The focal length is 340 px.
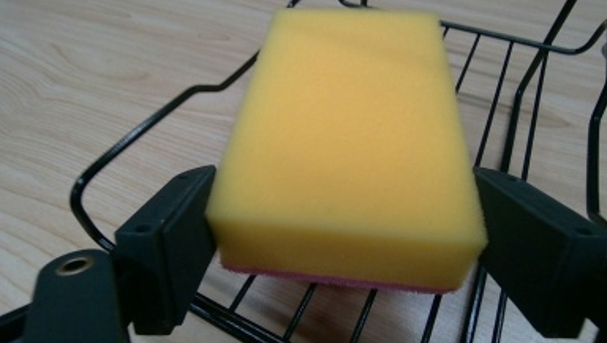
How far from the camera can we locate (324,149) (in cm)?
8.4

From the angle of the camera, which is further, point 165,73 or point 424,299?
point 165,73

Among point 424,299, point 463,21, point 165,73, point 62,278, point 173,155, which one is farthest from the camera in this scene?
point 463,21

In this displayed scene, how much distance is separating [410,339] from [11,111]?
26.1cm

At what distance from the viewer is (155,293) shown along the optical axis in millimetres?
66

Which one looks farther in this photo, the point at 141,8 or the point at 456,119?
the point at 141,8

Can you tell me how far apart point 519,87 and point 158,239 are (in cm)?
21.6

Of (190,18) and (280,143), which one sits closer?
(280,143)

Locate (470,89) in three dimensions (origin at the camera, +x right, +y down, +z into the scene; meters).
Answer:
(0.105, -0.052, 0.213)

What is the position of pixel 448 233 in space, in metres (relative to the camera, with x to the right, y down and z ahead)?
(0.031, 0.013, 0.071)

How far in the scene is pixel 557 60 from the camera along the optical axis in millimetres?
226

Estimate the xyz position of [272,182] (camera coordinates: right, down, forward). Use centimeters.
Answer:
(-0.7, 0.3, 7.9)

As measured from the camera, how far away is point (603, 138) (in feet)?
0.59

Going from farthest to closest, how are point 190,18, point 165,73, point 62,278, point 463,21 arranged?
point 190,18 > point 463,21 > point 165,73 > point 62,278

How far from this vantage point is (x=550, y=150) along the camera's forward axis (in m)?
0.18

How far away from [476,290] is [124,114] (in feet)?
0.69

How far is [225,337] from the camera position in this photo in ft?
0.42

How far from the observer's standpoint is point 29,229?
162mm

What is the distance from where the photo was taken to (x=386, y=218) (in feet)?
0.24

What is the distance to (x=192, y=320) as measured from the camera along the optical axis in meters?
0.13

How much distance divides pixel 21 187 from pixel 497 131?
0.836 feet

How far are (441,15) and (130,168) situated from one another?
9.90 inches

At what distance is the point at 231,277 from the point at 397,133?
93 mm
